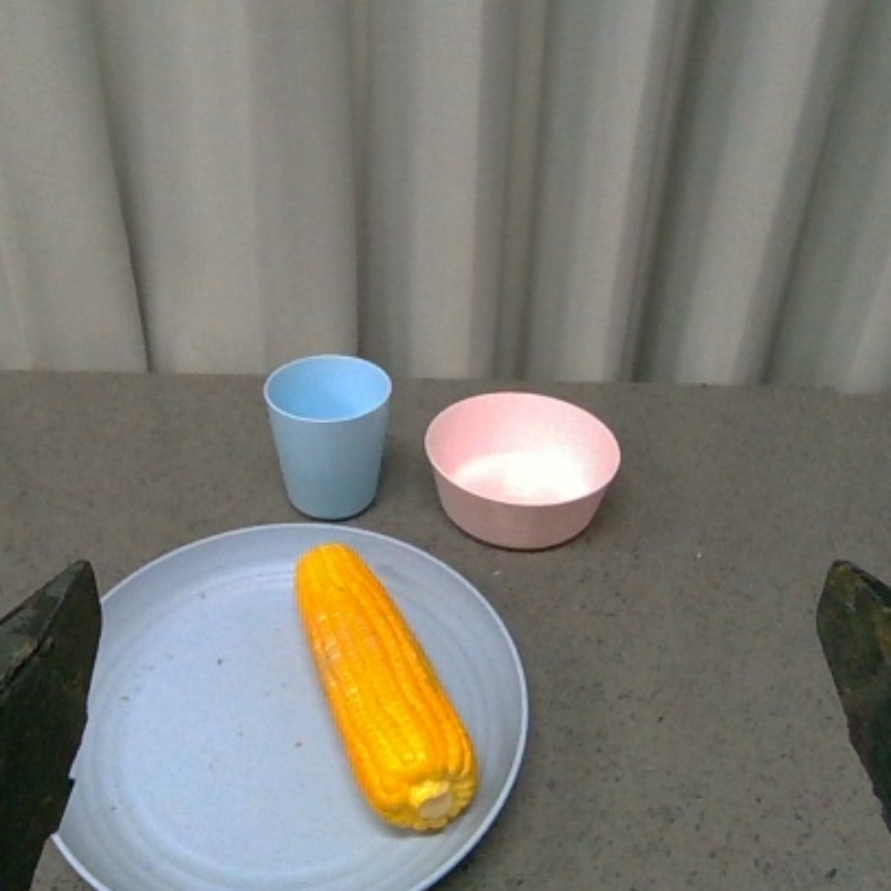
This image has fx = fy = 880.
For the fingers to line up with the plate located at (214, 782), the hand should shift three inches left.
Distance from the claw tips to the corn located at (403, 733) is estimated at eleven inches.
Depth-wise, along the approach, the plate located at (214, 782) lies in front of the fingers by seven inches.
